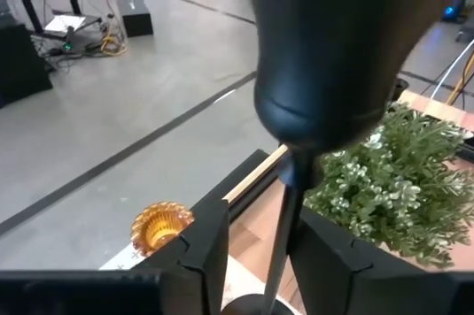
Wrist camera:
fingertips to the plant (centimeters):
19.2
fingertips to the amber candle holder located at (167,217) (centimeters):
5.0 left, 3.6 down, 5.7 forward
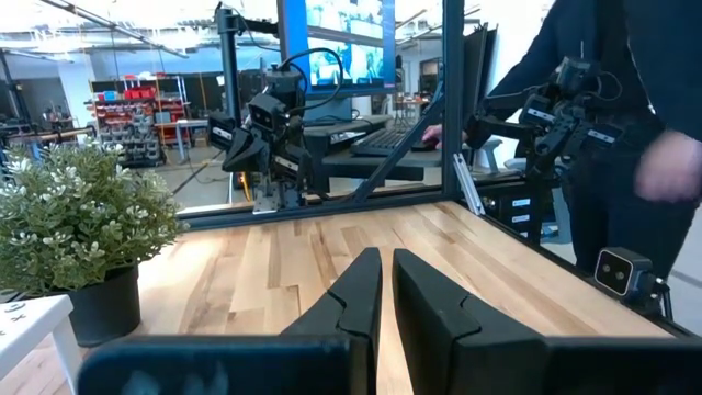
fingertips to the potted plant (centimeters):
33.5
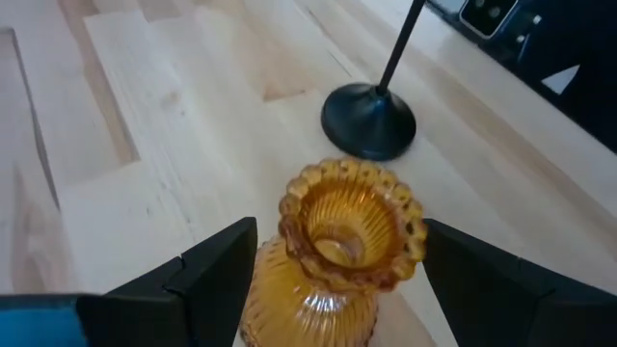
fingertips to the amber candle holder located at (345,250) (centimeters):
1.1
